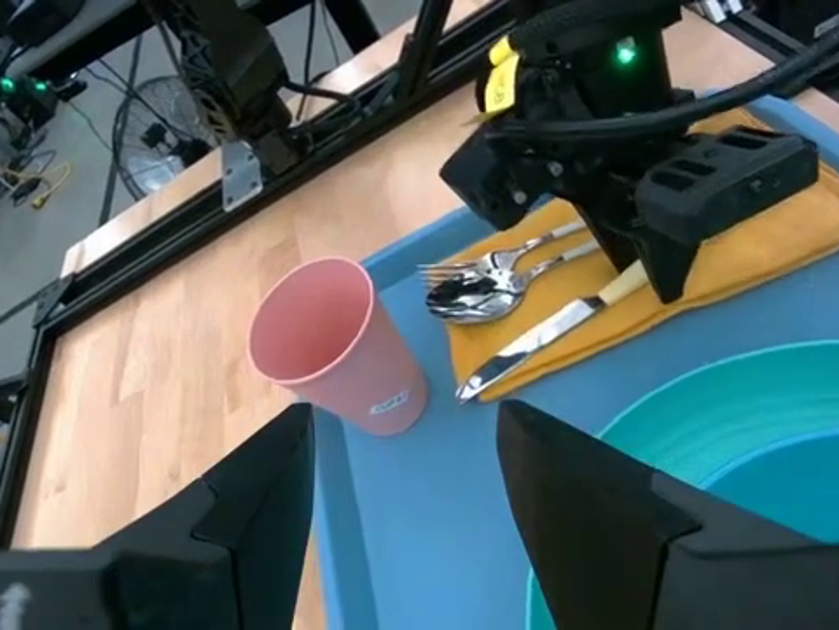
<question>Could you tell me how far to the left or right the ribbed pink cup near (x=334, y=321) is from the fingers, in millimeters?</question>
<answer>It's 20 mm left.</answer>
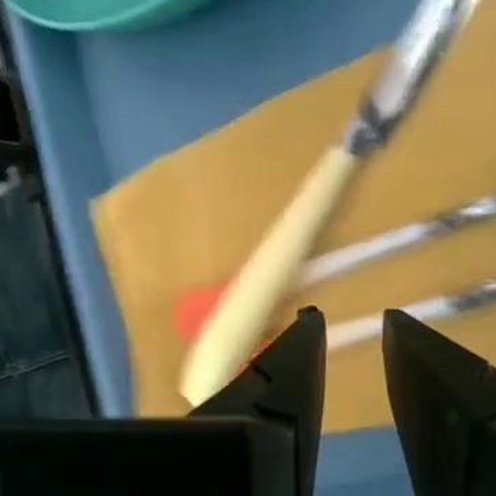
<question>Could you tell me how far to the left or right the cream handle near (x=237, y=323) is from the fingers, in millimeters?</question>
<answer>It's 36 mm left.</answer>
